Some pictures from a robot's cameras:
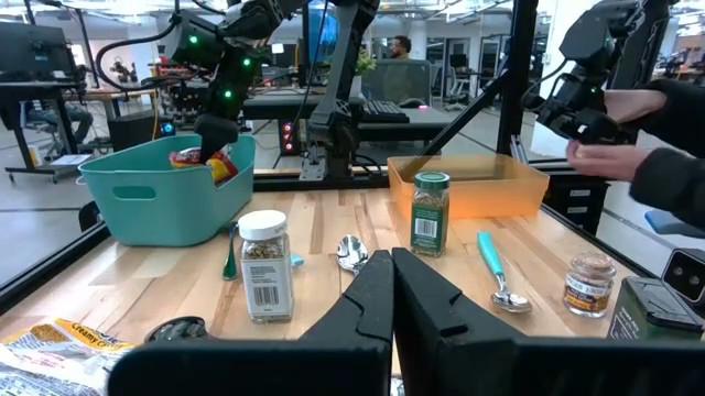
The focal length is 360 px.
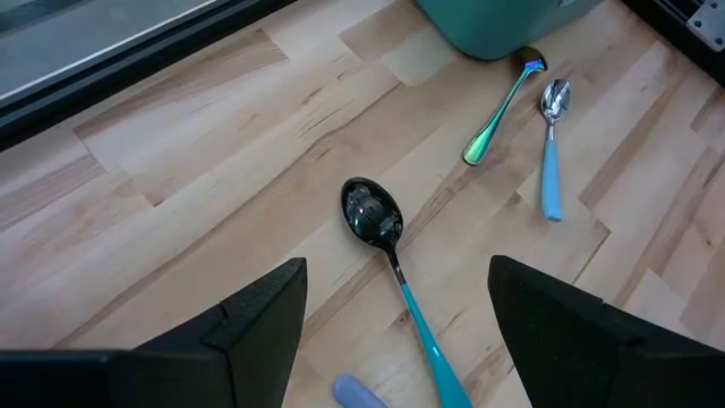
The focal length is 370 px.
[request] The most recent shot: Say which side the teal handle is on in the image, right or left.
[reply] Right
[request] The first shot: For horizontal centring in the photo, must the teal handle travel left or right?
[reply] Left
